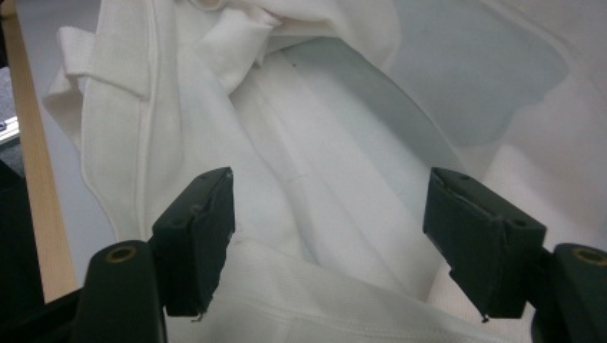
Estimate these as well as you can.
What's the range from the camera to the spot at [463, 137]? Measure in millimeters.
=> approx. 192 millimeters
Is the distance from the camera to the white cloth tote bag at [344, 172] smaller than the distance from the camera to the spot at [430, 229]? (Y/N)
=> N
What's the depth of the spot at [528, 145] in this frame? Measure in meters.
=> approx. 0.156 meters
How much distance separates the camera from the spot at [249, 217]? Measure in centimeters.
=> approx. 18.0 centimeters
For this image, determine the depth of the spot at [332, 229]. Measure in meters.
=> approx. 0.197 meters
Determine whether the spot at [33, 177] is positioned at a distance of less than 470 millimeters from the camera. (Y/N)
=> Y
